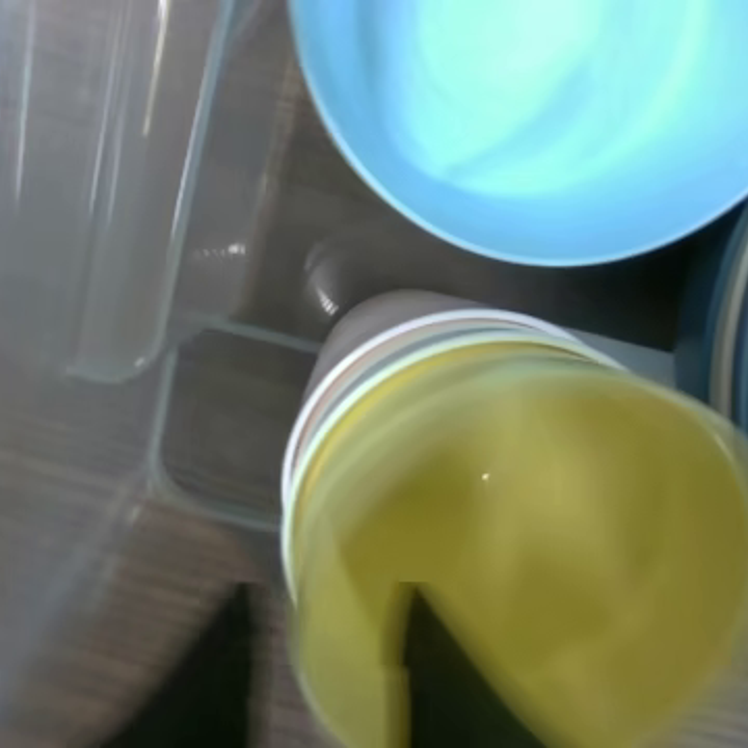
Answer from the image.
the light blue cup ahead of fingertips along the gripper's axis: 0.128 m
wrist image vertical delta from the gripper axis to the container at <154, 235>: 0.017 m up
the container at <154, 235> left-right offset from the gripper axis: 0.057 m left
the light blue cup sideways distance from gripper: 0.064 m right
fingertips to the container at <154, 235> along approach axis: 0.143 m
